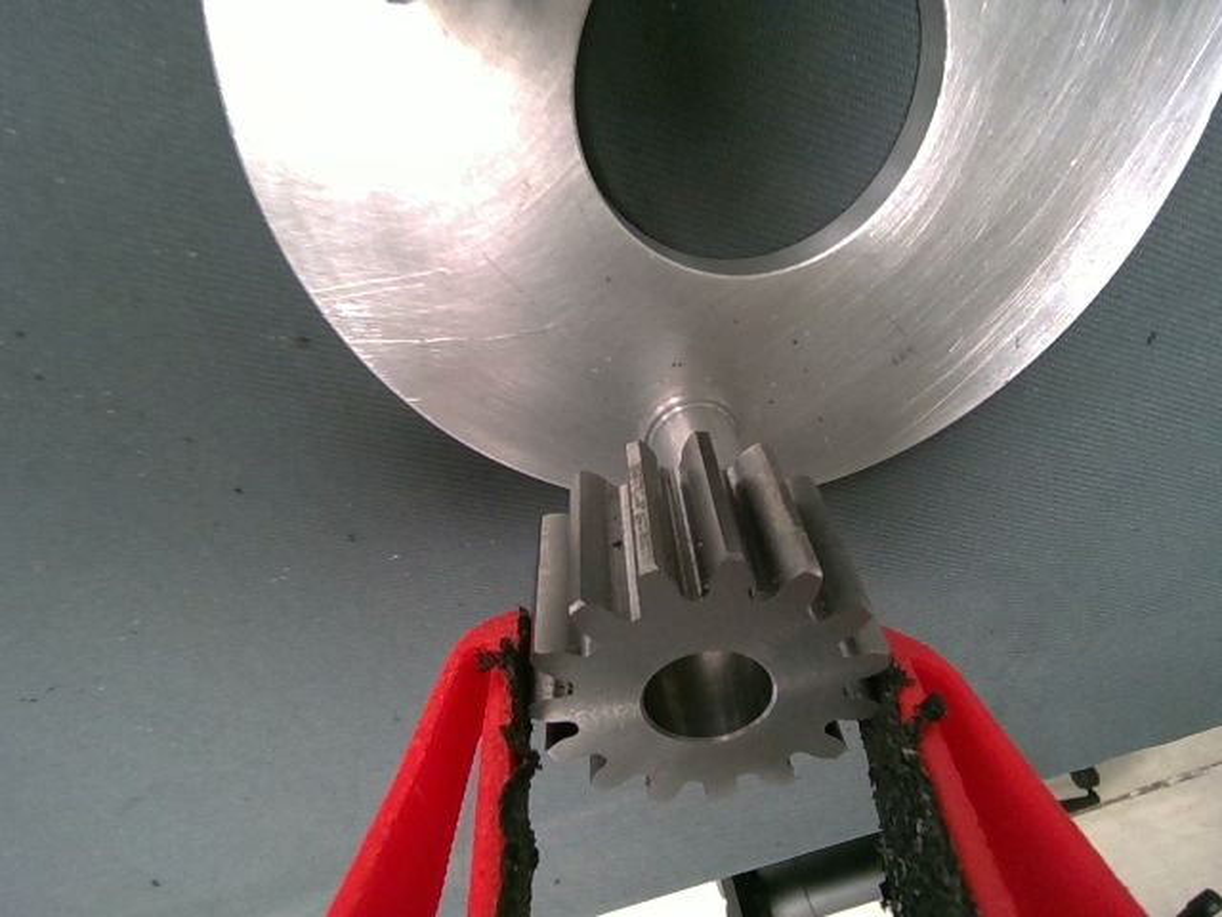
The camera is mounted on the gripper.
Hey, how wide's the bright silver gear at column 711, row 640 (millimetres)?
37 millimetres.
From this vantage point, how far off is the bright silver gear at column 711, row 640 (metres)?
0.080 metres.
